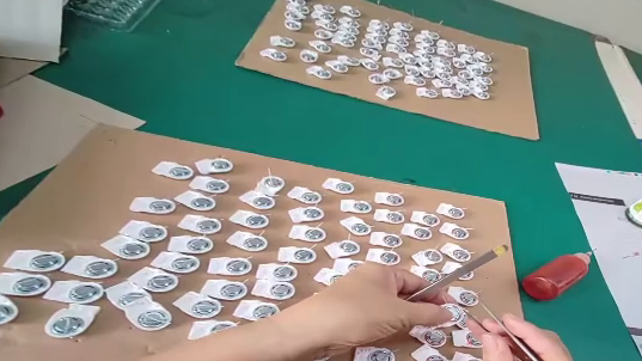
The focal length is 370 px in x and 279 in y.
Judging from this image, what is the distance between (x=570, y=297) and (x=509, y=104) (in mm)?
416

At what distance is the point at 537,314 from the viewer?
295mm

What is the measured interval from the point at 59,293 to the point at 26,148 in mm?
186

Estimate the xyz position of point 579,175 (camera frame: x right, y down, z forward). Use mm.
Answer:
(355, -19, 483)

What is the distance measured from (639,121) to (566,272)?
0.527 meters

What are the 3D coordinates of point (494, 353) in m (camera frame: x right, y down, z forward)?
(0.102, 0.134, 0.183)

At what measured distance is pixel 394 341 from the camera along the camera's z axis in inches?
10.00

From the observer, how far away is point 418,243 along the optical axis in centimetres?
35.1

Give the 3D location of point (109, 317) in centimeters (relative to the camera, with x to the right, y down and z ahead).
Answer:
(-14.2, 12.3, 26.6)

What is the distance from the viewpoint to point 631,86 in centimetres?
71.0

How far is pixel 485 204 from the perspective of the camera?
410 millimetres

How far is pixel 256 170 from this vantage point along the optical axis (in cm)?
41.0

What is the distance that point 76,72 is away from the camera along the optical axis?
516 mm

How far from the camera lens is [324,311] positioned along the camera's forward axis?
194 millimetres

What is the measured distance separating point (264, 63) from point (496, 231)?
40.0cm

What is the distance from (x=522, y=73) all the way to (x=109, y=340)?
0.741m

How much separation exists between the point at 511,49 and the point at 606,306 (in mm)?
629

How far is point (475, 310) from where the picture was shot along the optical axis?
28.7 cm
